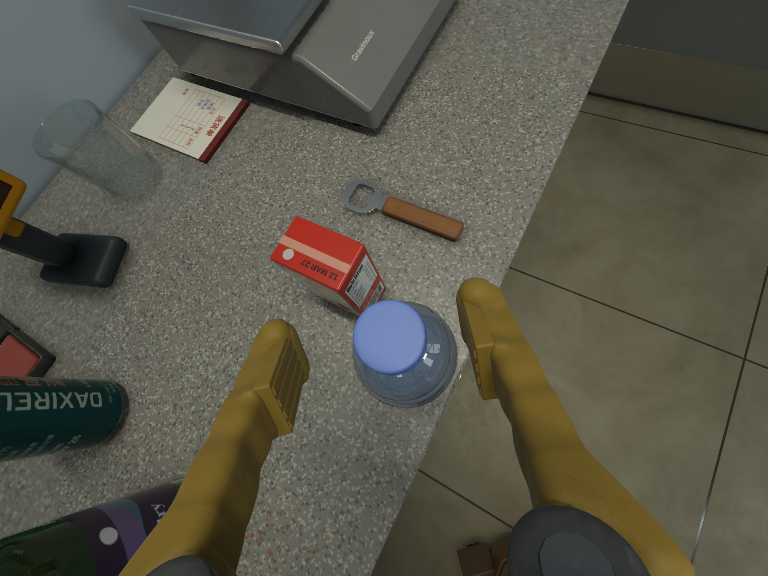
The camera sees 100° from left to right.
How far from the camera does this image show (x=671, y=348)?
42.18 inches

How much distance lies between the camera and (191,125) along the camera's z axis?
442 millimetres

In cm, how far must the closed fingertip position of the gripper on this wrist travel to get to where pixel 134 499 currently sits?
23.9

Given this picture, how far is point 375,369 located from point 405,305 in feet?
0.10

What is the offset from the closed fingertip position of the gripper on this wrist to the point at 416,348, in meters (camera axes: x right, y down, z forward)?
(0.015, 0.007, -0.004)

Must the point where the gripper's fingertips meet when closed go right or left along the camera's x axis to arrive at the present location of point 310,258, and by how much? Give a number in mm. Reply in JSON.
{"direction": "left", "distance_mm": 52}

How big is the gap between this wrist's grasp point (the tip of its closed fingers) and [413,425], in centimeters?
18.7

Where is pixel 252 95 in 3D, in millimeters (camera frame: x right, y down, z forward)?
(-184, -269, 449)

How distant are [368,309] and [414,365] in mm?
30

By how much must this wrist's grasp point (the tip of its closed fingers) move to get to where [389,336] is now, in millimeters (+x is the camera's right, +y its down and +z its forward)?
(4, 2, -1)

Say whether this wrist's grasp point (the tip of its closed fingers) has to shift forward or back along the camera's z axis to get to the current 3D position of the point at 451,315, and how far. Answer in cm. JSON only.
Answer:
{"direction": "forward", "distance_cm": 17.7}

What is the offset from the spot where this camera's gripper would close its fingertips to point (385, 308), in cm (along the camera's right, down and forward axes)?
(0.3, -0.9, 0.3)

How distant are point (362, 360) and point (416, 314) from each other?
1.15 inches

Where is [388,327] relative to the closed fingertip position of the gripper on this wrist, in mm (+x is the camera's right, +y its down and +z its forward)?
(4, -1, 0)

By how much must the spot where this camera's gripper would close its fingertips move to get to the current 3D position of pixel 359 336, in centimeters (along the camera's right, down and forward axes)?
(-0.8, 0.3, 0.1)

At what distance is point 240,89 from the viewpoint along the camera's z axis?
1.499ft

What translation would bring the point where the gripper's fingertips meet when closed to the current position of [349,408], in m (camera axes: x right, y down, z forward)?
(-0.030, 0.095, 0.166)

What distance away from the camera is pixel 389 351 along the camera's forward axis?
0.13 meters

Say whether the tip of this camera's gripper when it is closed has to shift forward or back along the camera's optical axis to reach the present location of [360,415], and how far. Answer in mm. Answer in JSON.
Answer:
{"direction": "forward", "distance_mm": 162}

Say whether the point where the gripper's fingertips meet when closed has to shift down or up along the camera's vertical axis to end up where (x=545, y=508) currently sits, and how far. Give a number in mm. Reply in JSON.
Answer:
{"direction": "down", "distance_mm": 17}
